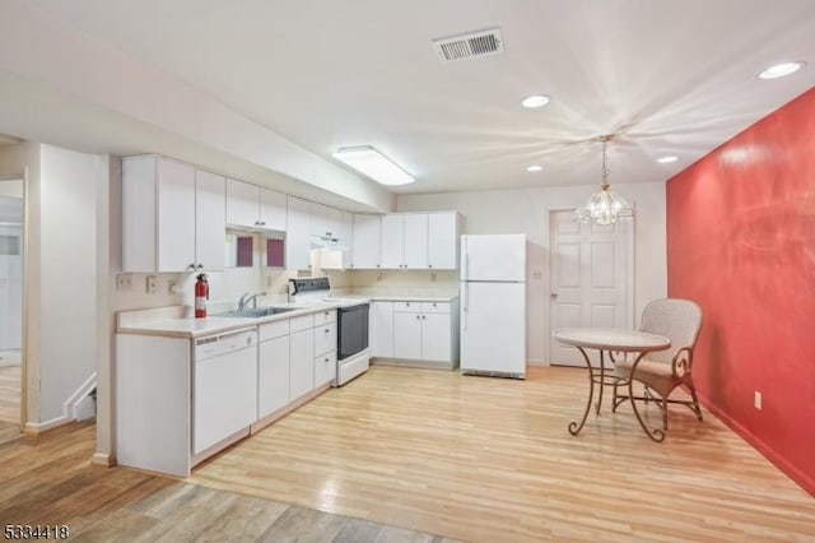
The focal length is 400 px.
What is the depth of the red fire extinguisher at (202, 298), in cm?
317.8
